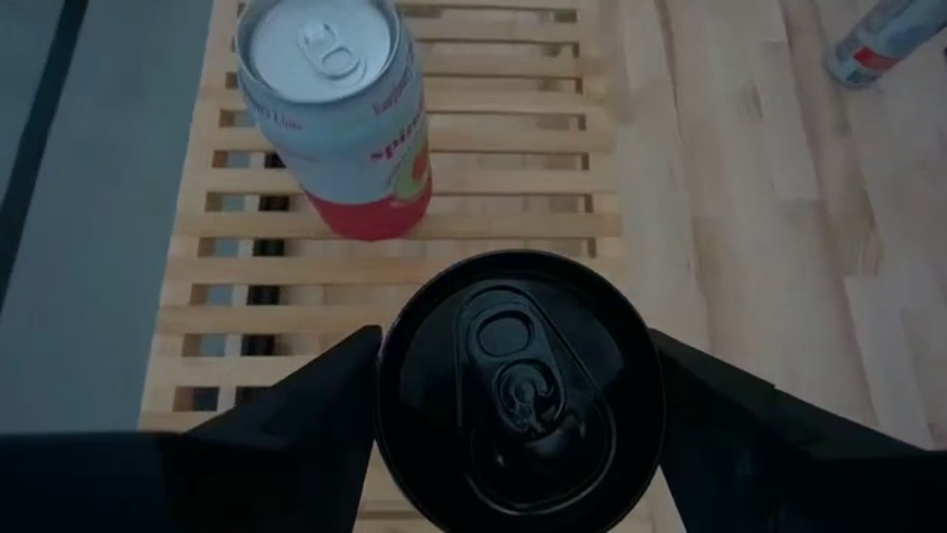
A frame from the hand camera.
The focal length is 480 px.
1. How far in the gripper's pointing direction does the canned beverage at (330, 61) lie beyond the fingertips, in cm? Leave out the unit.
7.4
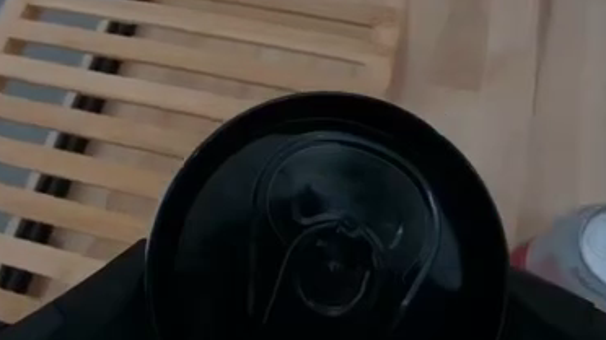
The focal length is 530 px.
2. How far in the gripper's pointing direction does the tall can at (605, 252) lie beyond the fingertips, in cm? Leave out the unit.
17.1
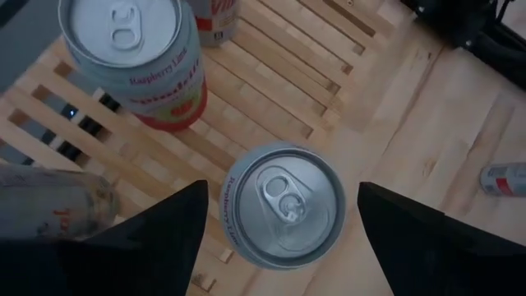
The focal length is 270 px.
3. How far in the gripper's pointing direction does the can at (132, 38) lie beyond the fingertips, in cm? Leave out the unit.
3.8
